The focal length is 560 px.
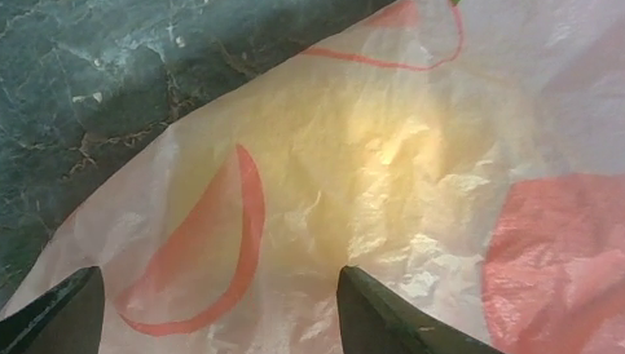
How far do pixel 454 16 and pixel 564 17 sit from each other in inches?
1.28

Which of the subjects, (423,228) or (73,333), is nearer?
(73,333)

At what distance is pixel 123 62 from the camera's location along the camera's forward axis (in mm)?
166

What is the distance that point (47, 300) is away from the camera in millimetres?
110

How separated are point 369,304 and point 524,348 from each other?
0.233ft

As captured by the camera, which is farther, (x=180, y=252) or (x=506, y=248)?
(x=506, y=248)

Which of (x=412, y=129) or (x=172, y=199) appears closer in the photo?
(x=172, y=199)

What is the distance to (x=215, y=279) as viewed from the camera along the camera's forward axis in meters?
0.141

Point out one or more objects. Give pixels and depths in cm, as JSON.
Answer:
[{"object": "yellow fruit", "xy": [356, 153], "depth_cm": 15.5}]

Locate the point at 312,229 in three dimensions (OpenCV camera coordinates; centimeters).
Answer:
(0.0, 1.4, 14.8)

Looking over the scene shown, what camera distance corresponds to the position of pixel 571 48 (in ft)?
0.613

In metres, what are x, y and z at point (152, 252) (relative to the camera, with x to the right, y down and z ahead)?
(-0.041, 0.019, 0.138)

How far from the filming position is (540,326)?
0.549 ft

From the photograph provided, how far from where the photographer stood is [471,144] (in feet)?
0.559

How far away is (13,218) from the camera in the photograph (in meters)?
0.158

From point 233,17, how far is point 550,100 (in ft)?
0.331

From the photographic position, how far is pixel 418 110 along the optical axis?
0.547 feet

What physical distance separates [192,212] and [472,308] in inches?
3.28
